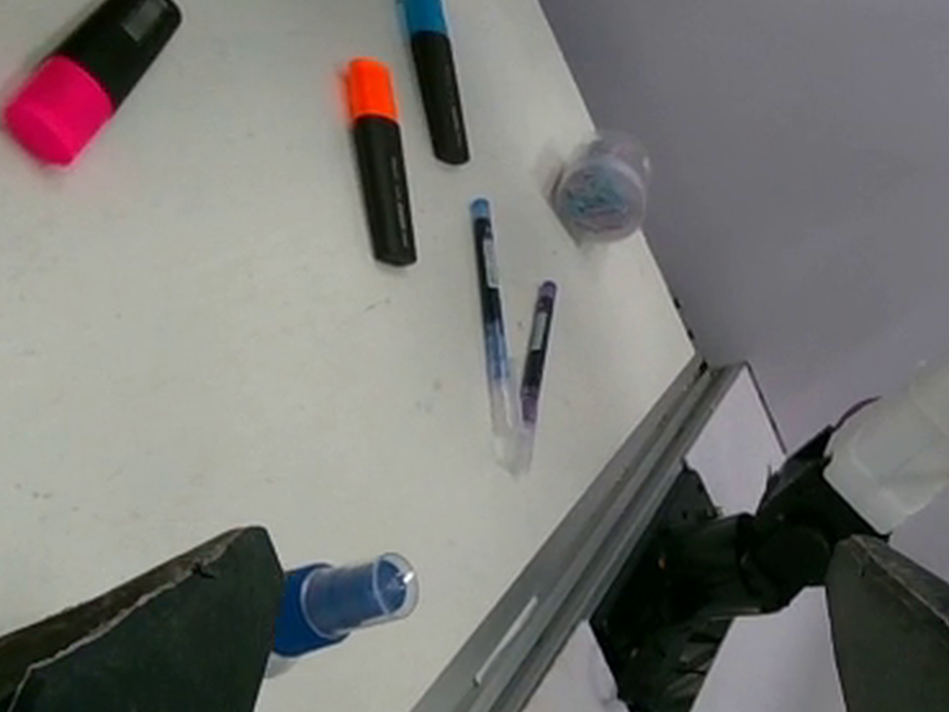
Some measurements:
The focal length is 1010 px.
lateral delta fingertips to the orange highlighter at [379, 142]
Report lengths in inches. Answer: I'd say 3.9 in to the left.
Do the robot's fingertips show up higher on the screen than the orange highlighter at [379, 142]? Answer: No.
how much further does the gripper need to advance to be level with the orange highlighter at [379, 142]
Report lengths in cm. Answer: Roughly 34.9 cm.
